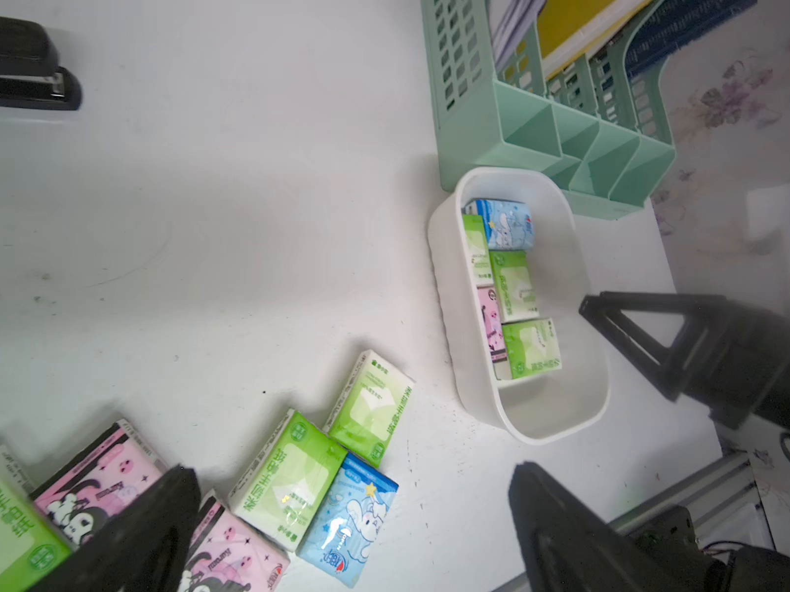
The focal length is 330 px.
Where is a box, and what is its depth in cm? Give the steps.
Position in the image: (377, 391)
Edges: (341, 393), (398, 421)
Size in pixels = √((398 − 341)² + (421 − 393)²) = 64 px
Real size ≈ 5.4 cm
Distance from the camera = focal length × real size / size in pixels = 330 × 5.4 / 64 = 27.8 cm
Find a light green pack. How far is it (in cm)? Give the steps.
Position in the image: (281, 488)
Edges: (257, 456), (321, 500)
Size in pixels = √((321 − 257)² + (500 − 456)²) = 78 px
Real size ≈ 5.6 cm
Distance from the camera = focal length × real size / size in pixels = 330 × 5.6 / 78 = 23.7 cm
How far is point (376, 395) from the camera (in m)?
0.276
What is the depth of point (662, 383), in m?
0.225
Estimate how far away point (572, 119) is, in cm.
37.1
